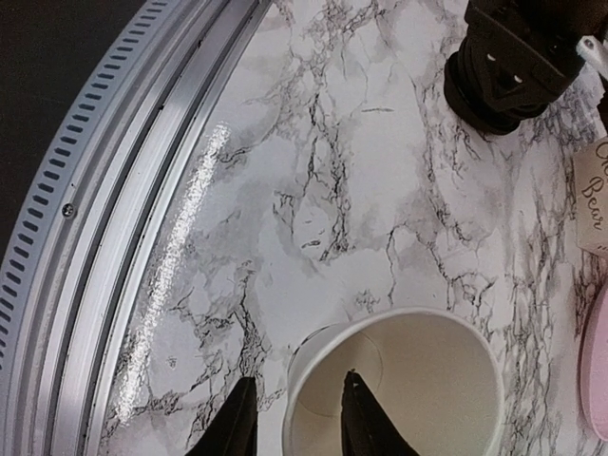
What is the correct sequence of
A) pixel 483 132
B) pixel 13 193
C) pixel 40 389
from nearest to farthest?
1. pixel 40 389
2. pixel 13 193
3. pixel 483 132

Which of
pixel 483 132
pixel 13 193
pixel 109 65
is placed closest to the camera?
pixel 13 193

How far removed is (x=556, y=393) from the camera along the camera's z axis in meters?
0.21

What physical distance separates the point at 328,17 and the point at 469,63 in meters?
0.14

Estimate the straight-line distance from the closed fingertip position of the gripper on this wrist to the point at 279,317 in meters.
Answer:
0.11

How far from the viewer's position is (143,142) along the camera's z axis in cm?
22.2

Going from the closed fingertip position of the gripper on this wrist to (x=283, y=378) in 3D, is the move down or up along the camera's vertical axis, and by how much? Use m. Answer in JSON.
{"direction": "down", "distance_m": 0.046}

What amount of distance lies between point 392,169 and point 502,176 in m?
0.11

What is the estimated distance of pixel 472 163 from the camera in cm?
25.0

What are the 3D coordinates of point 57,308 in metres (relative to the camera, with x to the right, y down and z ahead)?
(-0.170, 0.059, 0.185)

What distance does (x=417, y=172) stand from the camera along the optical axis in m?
0.24

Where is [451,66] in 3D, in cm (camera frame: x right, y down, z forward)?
(13.6, -13.8, 24.1)

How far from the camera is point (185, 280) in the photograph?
0.660 feet

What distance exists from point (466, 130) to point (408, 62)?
84mm

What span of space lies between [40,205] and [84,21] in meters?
0.20

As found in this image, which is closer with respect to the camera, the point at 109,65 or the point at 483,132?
the point at 109,65

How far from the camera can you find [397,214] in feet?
0.75

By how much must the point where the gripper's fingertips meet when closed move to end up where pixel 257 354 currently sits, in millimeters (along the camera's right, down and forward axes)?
(-25, 30, 102)

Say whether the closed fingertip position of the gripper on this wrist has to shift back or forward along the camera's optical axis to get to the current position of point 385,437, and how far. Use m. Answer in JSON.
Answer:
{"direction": "back", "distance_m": 0.033}

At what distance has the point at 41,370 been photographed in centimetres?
17.2

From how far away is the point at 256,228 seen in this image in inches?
8.46

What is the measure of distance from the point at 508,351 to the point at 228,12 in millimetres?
388

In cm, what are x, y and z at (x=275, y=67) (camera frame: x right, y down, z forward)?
(-1.7, -12.9, 24.8)

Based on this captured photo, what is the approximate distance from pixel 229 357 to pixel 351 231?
11.6 cm

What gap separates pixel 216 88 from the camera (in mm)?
238

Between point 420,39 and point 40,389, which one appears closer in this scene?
point 40,389
